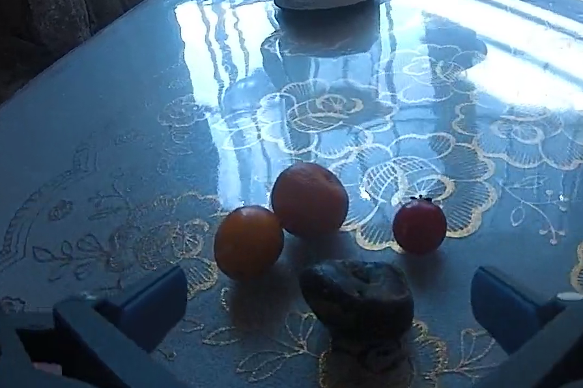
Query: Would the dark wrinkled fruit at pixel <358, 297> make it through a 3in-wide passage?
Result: Yes
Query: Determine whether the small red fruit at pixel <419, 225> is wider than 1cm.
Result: Yes
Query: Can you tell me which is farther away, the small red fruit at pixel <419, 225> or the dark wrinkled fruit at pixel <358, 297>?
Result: The small red fruit
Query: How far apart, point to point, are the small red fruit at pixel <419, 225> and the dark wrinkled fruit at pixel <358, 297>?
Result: 62mm
